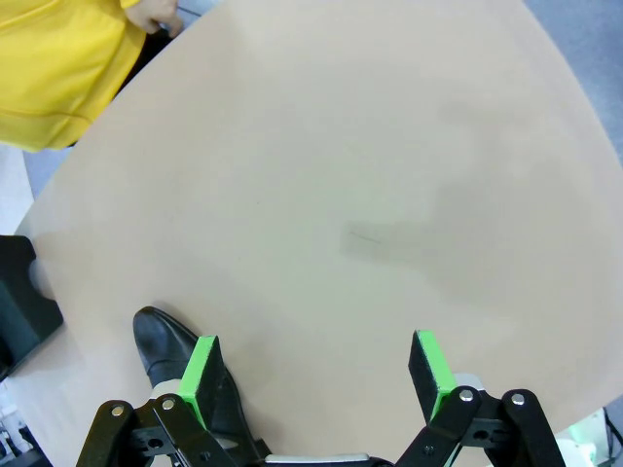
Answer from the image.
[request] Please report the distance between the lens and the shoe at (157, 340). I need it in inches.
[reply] Around 14.0 in.
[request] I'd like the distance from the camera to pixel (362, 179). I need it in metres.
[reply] It's roughly 0.307 m from the lens.
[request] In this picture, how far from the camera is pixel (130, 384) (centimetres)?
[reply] It's about 42.9 cm away.
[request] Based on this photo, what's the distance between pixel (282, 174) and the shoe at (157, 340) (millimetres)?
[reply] roughly 226 mm
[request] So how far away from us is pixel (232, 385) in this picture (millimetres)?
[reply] Looks like 367 mm.
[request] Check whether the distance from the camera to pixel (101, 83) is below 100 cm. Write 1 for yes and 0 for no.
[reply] 1
